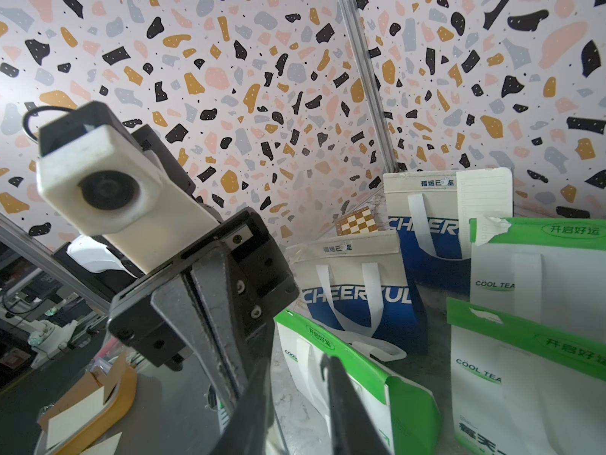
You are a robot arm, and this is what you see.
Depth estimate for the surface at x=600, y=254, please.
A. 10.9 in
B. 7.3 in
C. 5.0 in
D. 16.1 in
A
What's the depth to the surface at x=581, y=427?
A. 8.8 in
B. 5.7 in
A
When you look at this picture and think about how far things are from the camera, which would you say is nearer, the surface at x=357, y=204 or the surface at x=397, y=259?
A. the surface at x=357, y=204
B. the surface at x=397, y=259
B
